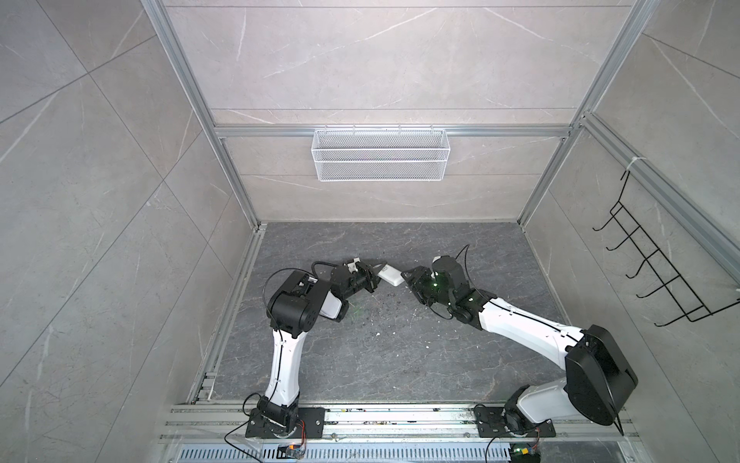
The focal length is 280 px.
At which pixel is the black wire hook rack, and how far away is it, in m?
(643, 242), 0.727 m
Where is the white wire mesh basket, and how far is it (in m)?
(367, 159), 0.955 m
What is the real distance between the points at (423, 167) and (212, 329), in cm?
92.9
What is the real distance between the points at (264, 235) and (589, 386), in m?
1.133
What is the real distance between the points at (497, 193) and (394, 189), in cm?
42.3
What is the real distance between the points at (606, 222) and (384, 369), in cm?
77.8
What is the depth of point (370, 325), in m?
0.930
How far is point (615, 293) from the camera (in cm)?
81.1
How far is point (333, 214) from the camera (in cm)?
124.8
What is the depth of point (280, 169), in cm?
106.0
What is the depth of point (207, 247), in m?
0.934
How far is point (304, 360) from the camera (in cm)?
86.3
